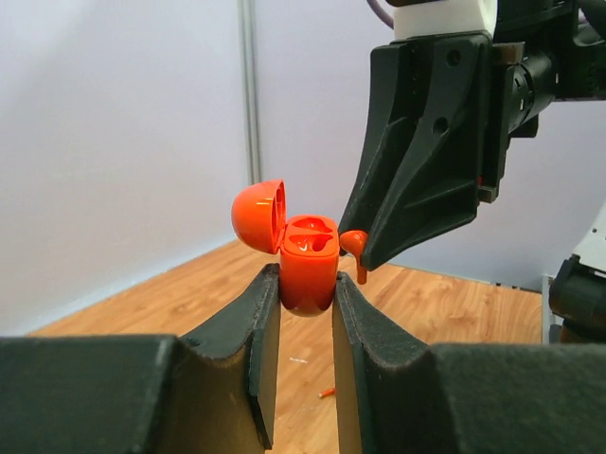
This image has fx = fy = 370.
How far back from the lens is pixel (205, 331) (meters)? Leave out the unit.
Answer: 0.083
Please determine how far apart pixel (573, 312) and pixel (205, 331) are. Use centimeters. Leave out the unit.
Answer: 49.3
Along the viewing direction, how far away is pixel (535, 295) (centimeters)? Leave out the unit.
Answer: 67.7
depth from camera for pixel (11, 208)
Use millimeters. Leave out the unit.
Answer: 571
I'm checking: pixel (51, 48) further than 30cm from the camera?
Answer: Yes.
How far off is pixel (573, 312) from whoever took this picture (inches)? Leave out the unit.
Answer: 17.1
